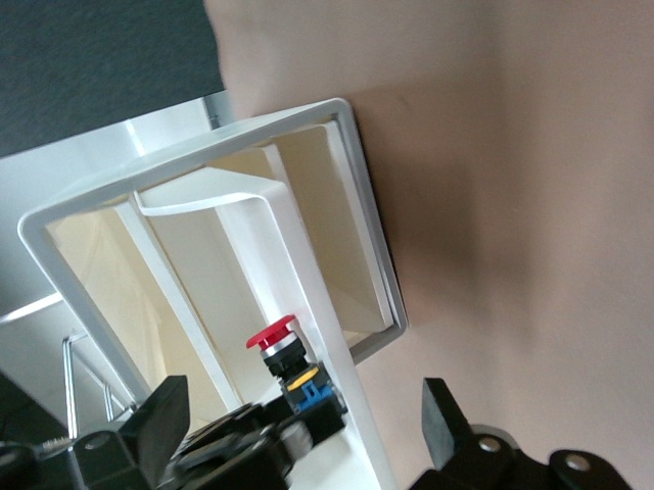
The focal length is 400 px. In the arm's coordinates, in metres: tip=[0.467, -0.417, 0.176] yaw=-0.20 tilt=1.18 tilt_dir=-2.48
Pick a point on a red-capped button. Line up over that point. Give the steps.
Red-capped button: at (276, 336)
Spot straight below the gripper: (577, 225)
Offset right in the image ≈ -0.075 m
Offset up in the image ≈ -0.081 m
Image right, in the arm's axes = (cos(yaw), sin(yaw)) = (cos(-0.20), sin(-0.20)) = (0.980, -0.199)
Image up, in the arm's axes = (-sin(yaw), cos(yaw)) = (0.199, 0.980)
Move = offset right × image right + offset up × image up = -0.075 × (0.980, -0.199) + (-0.081) × (0.199, 0.980) = (-0.090, -0.064) m
New position = tip + move = (0.467, -0.417) + (-0.090, -0.064) = (0.377, -0.481) m
Distance to move = √((-0.090)² + (-0.064)²) = 0.110 m
Lined up before the move (within 0.02 m)? 0.110 ≥ 0.02, so no
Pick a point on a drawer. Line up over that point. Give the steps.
Drawer: at (358, 205)
Spot straight below the gripper: (577, 225)
Offset right in the image ≈ -0.187 m
Offset up in the image ≈ -0.123 m (as if seen from straight overhead; perspective puts the point's pixel above the landing spot)
Image right, in the arm's axes = (cos(yaw), sin(yaw)) = (cos(-0.20), sin(-0.20)) = (0.980, -0.199)
Image up, in the arm's axes = (-sin(yaw), cos(yaw)) = (0.199, 0.980)
Move = offset right × image right + offset up × image up = -0.187 × (0.980, -0.199) + (-0.123) × (0.199, 0.980) = (-0.208, -0.083) m
New position = tip + move = (0.467, -0.417) + (-0.208, -0.083) = (0.259, -0.500) m
Distance to move = √((-0.208)² + (-0.083)²) = 0.224 m
Lined up before the move (within 0.02 m)? 0.224 ≥ 0.02, so no
